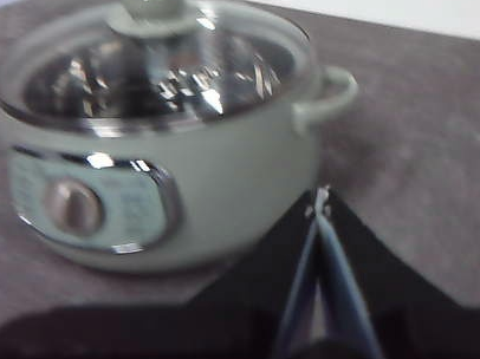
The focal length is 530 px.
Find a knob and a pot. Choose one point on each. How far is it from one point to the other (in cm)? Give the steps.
Knob: at (71, 203), depth ≈ 33.0 cm
Pot: at (146, 164), depth ≈ 32.9 cm
Offset in the image plane ≈ 5.2 cm
Depth offset = 33.0 - 32.9 = 0.1 cm
Straight-line distance = sqrt(offset in the image plane^2 + depth offset^2) = sqrt(5.2^2 + 0.1^2) = 5.2 cm
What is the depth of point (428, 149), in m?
0.55
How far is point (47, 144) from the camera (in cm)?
33.1
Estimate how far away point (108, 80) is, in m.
0.50
